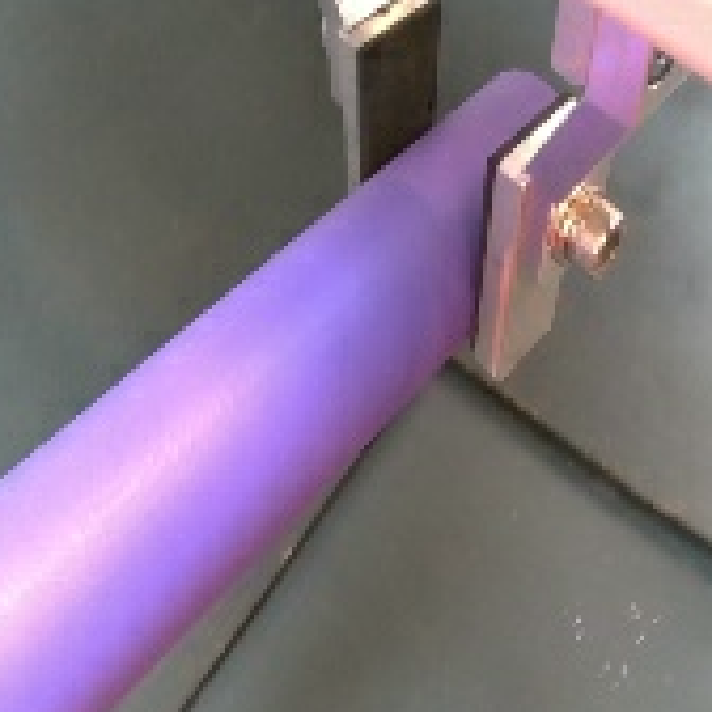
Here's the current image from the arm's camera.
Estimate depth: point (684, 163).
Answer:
Approx. 270 mm.
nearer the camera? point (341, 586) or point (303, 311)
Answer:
Point (303, 311).
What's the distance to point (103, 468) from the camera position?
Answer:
Approx. 116 mm.
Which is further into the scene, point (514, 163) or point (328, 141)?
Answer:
Point (328, 141).
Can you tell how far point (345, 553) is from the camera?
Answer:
Approx. 285 mm.
